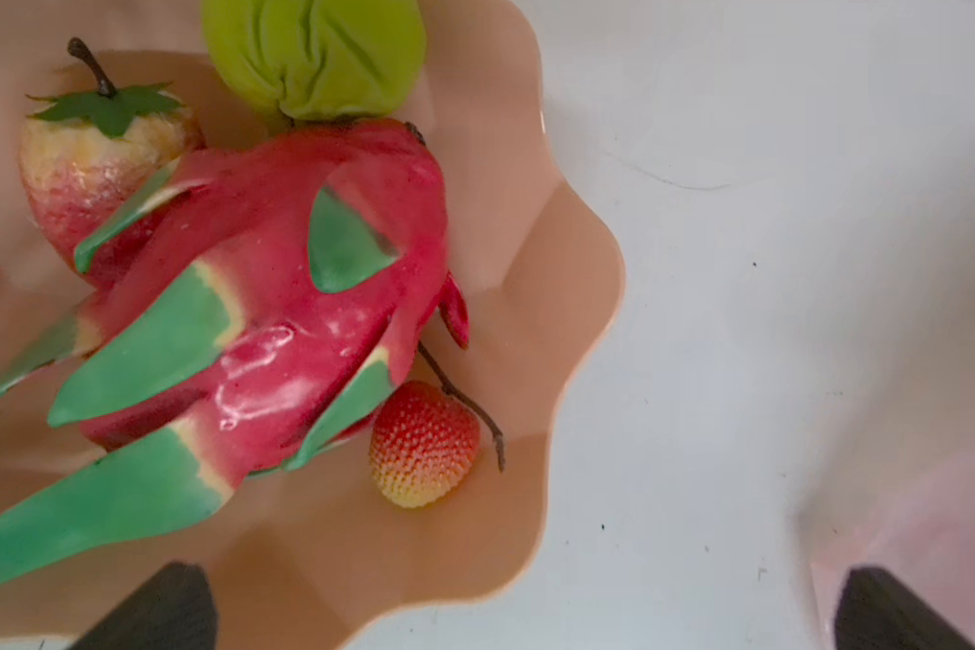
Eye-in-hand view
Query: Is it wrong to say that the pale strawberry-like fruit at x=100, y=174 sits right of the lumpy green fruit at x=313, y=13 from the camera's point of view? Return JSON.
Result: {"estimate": "yes"}
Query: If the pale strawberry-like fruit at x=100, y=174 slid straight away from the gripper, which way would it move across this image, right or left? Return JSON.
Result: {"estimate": "left"}
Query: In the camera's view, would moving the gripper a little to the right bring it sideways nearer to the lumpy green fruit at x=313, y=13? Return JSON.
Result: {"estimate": "no"}
